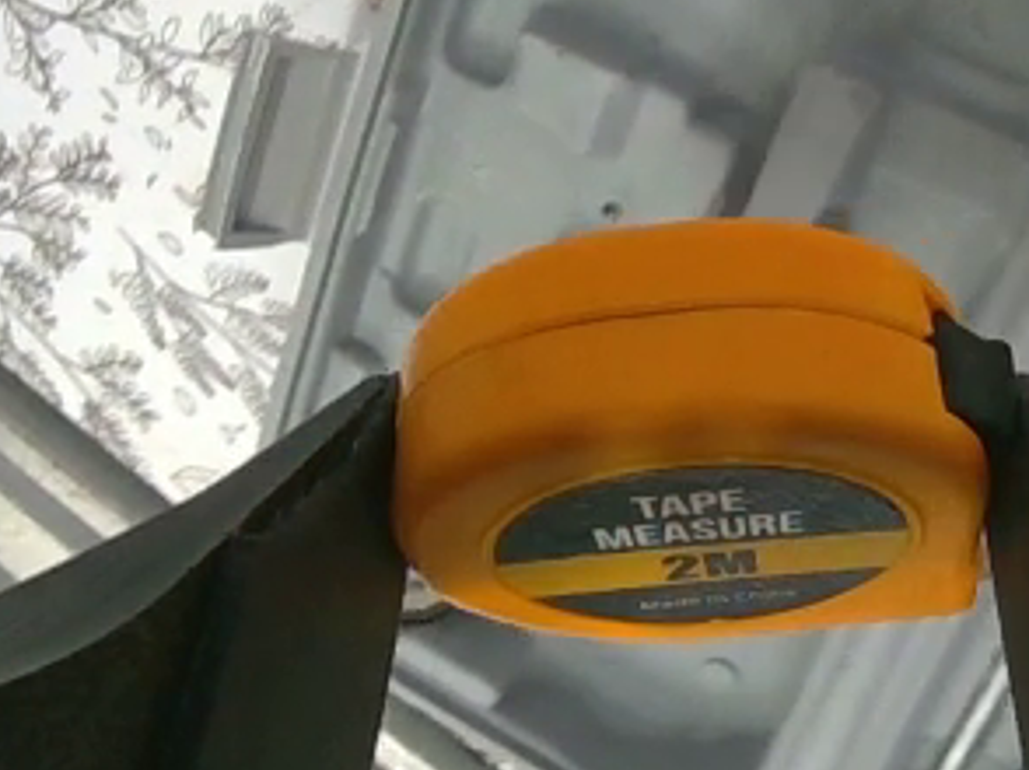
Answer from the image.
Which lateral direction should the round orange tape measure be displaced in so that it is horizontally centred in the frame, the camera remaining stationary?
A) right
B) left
B) left
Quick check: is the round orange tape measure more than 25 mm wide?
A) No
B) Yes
B) Yes
